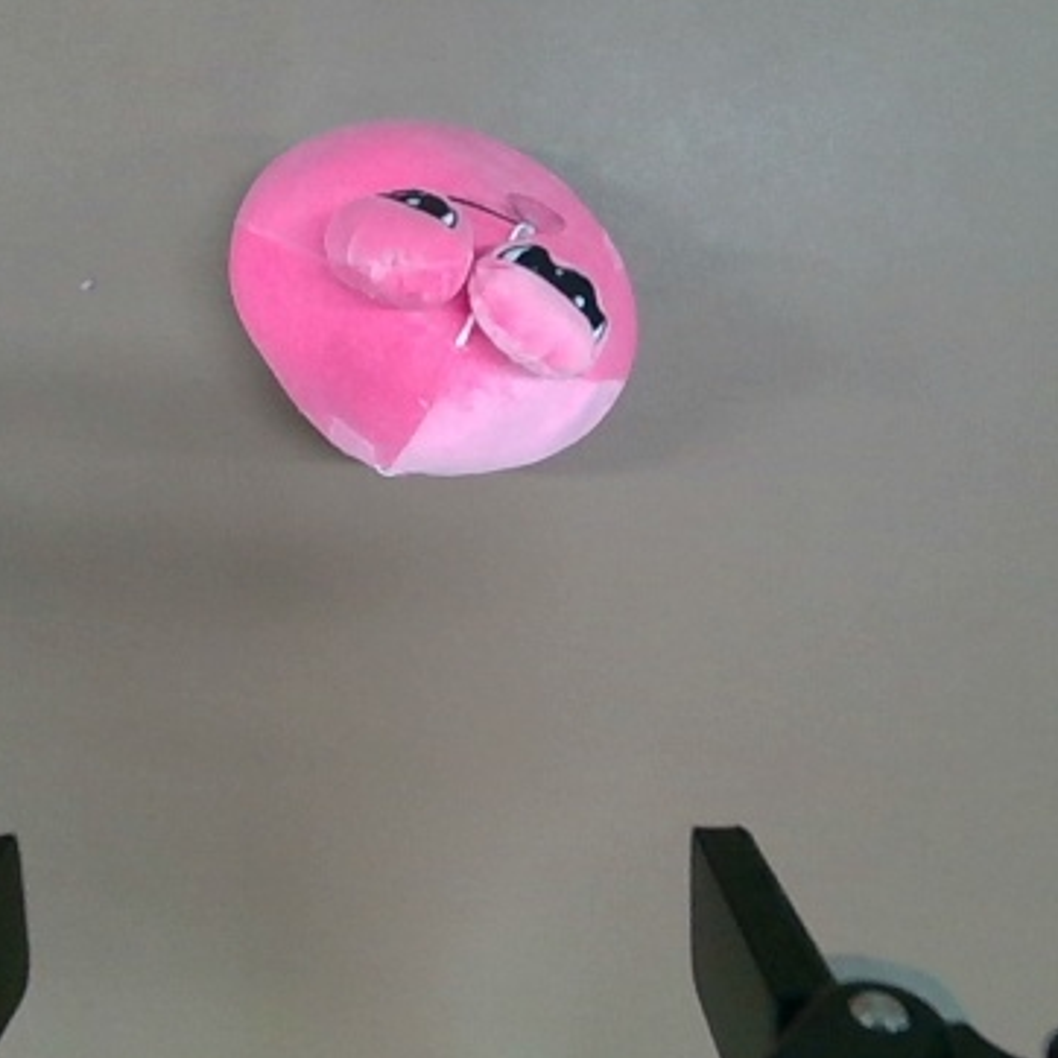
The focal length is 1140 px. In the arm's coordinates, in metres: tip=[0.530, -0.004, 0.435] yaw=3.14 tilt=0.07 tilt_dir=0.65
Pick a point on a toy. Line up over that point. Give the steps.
Toy: at (431, 290)
Spot straight below the gripper: (440, 466)
Gap right in the image ≈ -0.001 m
Gap up in the image ≈ 0.073 m
Image right, in the arm's axes = (cos(yaw), sin(yaw)) = (cos(3.14), sin(3.14)) = (-1.000, 0.002)
Image up, in the arm's axes = (-sin(yaw), cos(yaw)) = (-0.002, -1.000)
Move = gap right × image right + gap up × image up = -0.001 × (-1.000, 0.002) + 0.073 × (-0.002, -1.000) = (0.001, -0.073) m
Goal = tip + move = (0.530, -0.004) + (0.001, -0.073) = (0.531, -0.077) m
Distance to move = √(0.001² + (-0.073)²) = 0.073 m
Lined up before moving (within 0.02 m)? 0.073 ≥ 0.02, so no
